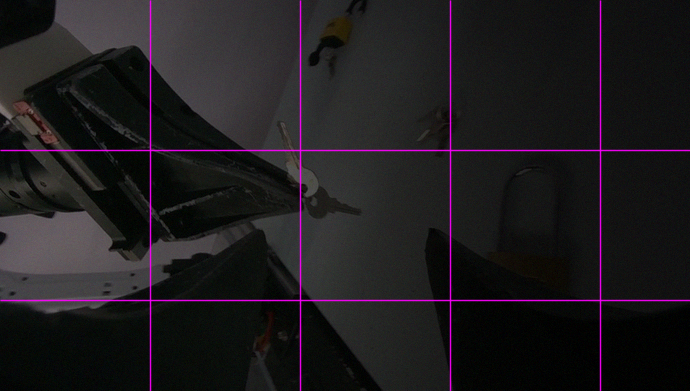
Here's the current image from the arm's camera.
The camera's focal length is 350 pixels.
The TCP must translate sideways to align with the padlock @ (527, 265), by 126 mm right.
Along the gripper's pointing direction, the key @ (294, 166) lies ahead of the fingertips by 56 mm.
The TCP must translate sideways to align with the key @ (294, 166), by 29 mm left.
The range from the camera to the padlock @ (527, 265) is 243 mm.
